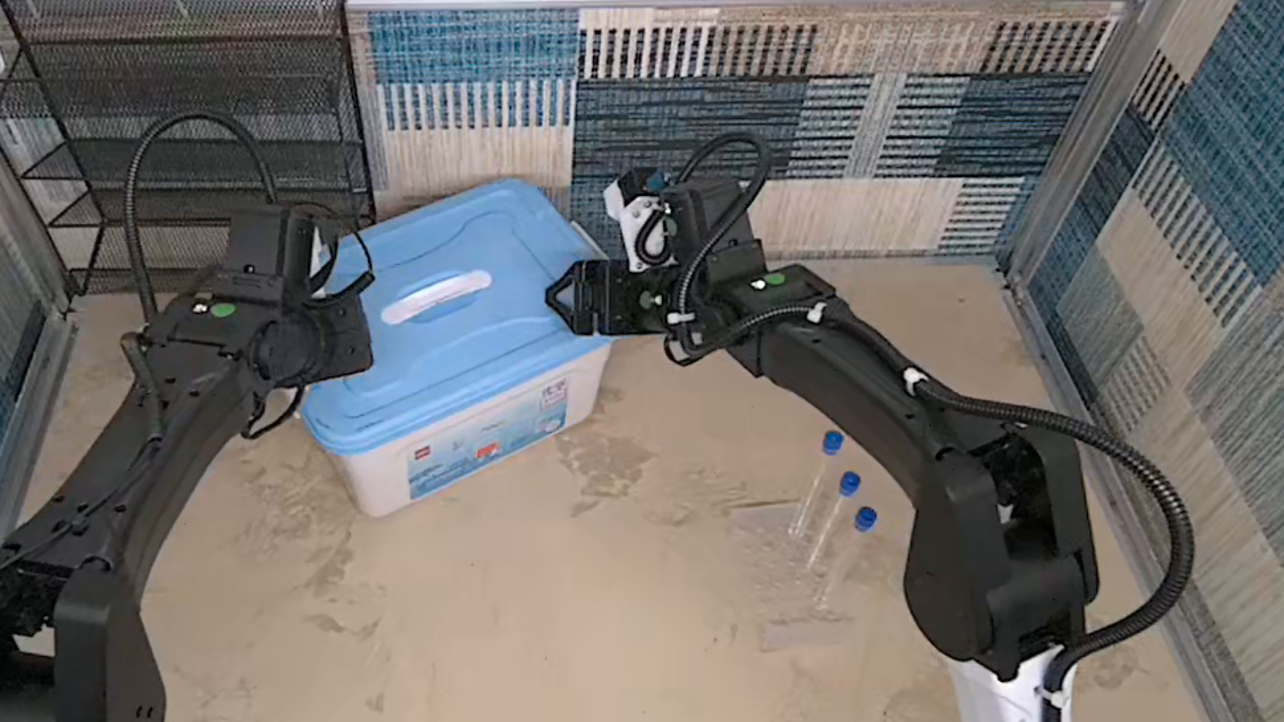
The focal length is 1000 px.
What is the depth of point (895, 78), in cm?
109.6
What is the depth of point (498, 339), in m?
0.94
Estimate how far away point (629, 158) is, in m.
1.17
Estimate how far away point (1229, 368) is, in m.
0.93
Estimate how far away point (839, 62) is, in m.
1.08
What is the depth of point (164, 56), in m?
1.04
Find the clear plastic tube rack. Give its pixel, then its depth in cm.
(800, 578), 92.7 cm
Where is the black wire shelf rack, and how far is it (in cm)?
(150, 123), 72.6 cm
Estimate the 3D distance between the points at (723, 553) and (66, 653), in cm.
65.9
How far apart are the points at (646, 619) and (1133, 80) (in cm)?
76.4
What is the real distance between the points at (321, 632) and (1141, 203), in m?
0.95
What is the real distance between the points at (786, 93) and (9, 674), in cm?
94.6
